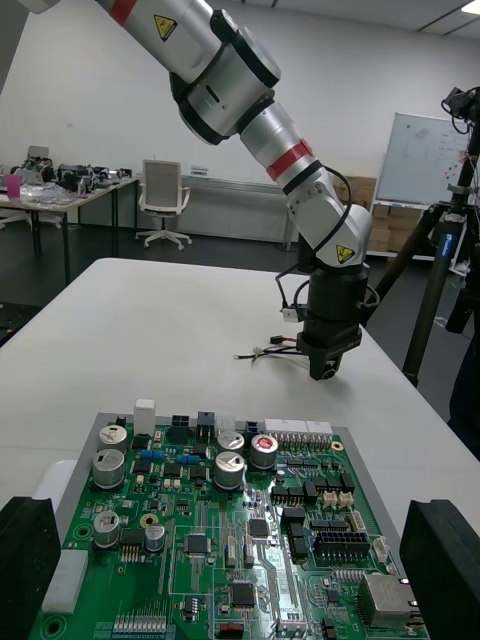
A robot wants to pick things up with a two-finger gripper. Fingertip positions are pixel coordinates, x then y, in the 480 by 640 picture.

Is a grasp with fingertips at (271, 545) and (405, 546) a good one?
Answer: Yes

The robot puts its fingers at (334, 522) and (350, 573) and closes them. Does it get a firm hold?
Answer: Yes

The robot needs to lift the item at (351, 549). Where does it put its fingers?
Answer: [[298, 543], [382, 551]]

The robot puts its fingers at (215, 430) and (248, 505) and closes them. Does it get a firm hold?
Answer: Yes

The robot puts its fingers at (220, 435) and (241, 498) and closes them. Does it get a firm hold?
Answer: Yes

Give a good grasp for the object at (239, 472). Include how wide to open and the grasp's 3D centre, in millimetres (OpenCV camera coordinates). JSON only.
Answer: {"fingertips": [[224, 509], [230, 429]], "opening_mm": 68, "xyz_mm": [-4, 91, 249]}

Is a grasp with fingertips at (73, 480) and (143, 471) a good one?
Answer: Yes

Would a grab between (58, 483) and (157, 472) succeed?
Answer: Yes

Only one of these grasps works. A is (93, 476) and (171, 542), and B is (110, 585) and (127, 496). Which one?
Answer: B

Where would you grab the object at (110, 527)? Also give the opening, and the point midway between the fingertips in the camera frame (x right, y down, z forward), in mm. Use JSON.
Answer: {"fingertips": [[101, 596], [142, 492]], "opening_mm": 58, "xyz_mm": [-55, 109, 196]}

